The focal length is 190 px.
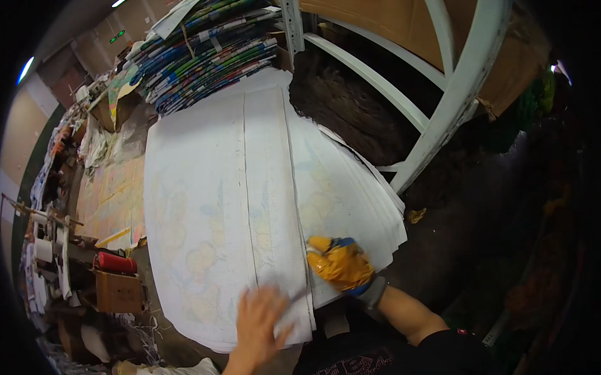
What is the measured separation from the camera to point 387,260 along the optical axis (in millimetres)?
383

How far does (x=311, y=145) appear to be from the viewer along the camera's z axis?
1.537ft

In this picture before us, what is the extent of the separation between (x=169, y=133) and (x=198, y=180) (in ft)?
0.820

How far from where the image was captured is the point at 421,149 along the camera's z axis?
10.81 inches

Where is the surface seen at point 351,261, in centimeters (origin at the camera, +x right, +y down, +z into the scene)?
(7.7, 11.0, 26.7)

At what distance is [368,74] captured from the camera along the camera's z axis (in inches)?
12.77

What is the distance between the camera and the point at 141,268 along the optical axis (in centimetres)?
105.8

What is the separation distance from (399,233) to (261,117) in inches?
17.86

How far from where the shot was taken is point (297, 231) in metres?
0.379

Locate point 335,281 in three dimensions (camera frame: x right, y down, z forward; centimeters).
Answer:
(5.4, 14.2, 26.8)

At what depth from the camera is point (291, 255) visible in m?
0.358

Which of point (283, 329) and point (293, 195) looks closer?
point (283, 329)

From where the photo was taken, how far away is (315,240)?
31.7 cm

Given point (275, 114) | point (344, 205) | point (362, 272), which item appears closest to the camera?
point (362, 272)

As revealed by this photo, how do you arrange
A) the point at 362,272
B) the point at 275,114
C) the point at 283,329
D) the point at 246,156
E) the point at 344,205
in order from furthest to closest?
1. the point at 275,114
2. the point at 246,156
3. the point at 344,205
4. the point at 362,272
5. the point at 283,329

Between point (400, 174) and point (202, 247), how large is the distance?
444 millimetres

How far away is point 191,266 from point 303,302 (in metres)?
0.248

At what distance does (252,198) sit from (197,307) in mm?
275

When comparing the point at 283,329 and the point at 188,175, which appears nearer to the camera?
the point at 283,329

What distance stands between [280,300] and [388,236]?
264mm

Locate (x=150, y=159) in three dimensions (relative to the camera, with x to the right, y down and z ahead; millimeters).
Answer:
(-480, -97, 482)

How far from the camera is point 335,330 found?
80.9 cm

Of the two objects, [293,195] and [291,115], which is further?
[291,115]
